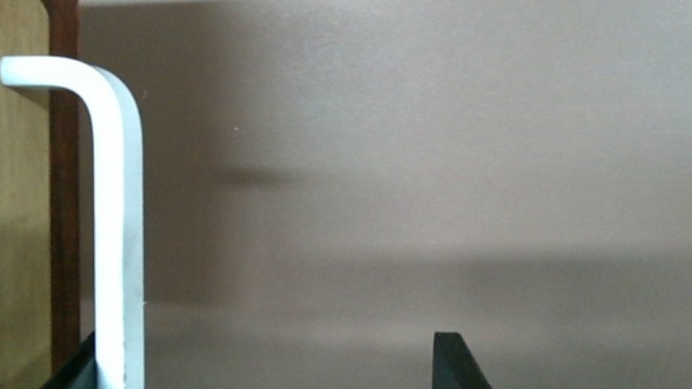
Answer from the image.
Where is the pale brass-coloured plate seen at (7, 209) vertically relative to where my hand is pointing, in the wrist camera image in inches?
up: 1.9 in
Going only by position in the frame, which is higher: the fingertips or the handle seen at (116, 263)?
the handle seen at (116, 263)
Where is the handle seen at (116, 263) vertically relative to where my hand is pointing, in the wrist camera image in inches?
up: 1.5 in
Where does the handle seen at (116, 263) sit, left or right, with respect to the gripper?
left
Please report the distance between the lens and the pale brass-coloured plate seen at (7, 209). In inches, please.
5.4 in
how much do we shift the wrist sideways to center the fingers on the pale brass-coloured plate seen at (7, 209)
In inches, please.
left: 2.8 in
